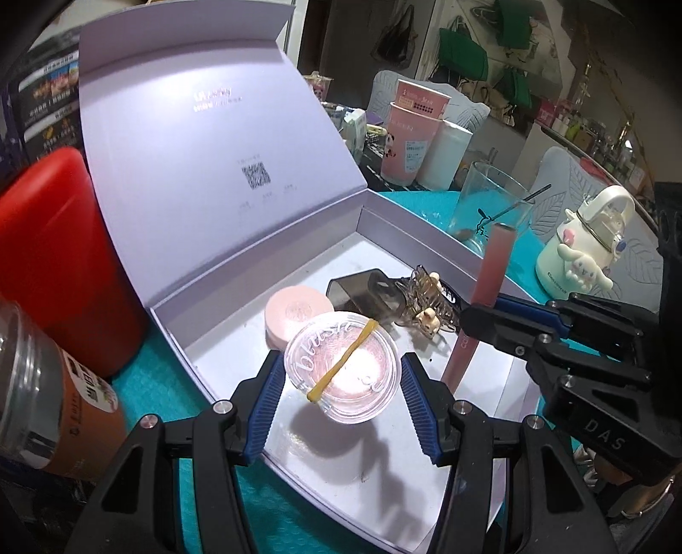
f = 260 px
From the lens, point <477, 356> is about 20.7 centimeters away.
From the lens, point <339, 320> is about 12.6 centimeters away.
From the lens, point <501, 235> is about 10.3 centimeters away.
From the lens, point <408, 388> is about 10.4 centimeters away.
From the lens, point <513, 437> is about 6.1 centimeters away.
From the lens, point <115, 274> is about 12.4 centimeters away.
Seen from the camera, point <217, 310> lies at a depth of 17.6 centimeters.
